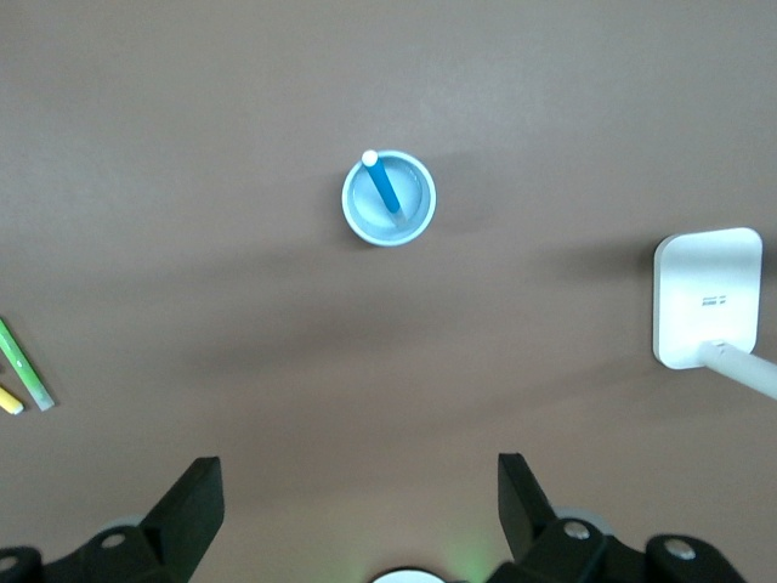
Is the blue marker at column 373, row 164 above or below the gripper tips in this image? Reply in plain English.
In the image, the blue marker at column 373, row 164 is above the gripper tips.

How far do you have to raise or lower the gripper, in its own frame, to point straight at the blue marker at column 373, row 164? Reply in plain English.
It's 0.15m up.

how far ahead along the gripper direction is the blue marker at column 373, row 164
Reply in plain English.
Roughly 0.29m.

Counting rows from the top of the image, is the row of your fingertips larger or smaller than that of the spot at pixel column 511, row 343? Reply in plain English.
The row number is larger for the fingertips.

